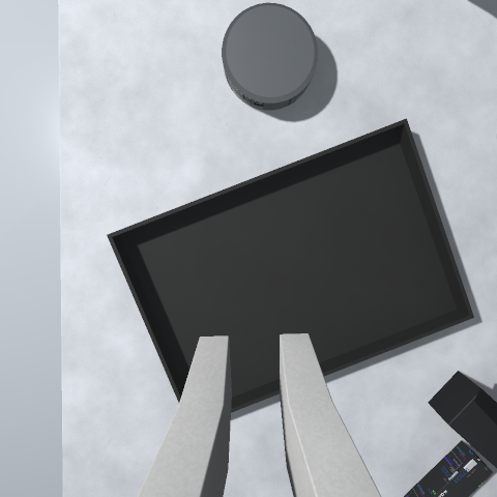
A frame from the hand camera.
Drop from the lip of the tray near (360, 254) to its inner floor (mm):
25
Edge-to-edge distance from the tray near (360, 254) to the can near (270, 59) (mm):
53
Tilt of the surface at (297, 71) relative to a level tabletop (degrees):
0
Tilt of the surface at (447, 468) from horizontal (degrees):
90
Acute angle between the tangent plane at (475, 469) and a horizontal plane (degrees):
0
